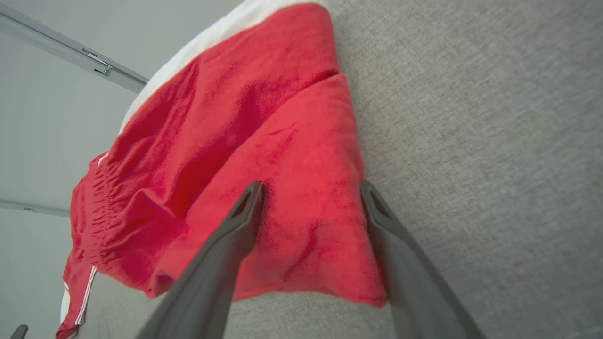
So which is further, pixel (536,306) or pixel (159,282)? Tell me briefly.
My answer is pixel (159,282).
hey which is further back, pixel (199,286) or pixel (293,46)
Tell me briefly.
Pixel (293,46) is more distant.
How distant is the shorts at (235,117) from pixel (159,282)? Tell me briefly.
About 10.2 cm apart.
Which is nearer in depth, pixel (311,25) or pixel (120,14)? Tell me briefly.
The nearer one is pixel (311,25).
